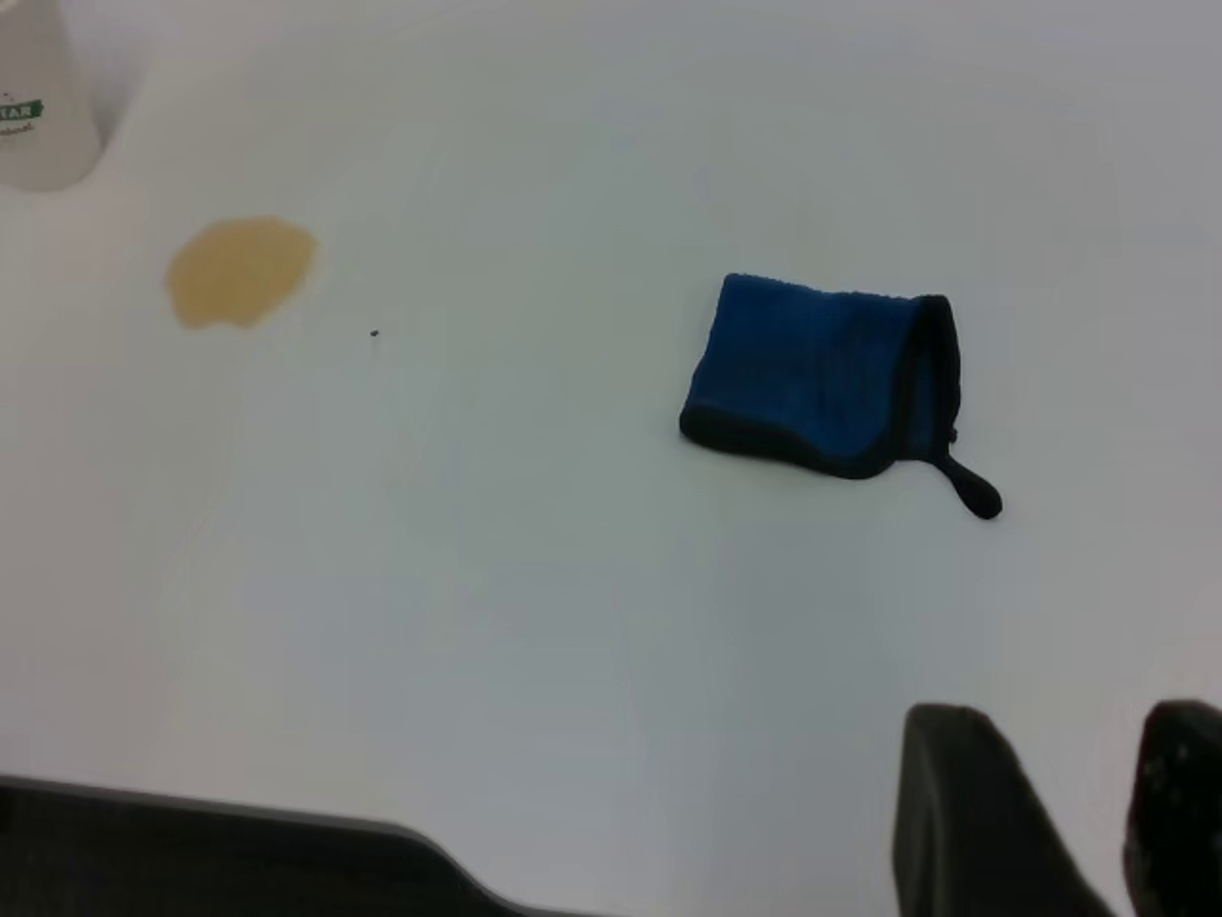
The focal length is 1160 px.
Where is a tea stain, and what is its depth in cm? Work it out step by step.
Location: (239, 268)
Edge pixels: (168, 272), (306, 272)
Apparent span = 306 - 168 = 138 px
True span ≈ 7.2 cm
Depth = focal length × true span / apparent span = 1160 × 7.2 / 138 = 60.5 cm
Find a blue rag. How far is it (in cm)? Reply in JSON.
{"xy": [833, 383], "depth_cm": 57.2}
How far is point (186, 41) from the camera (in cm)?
72.1
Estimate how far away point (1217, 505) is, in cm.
54.5
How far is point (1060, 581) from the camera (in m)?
0.52
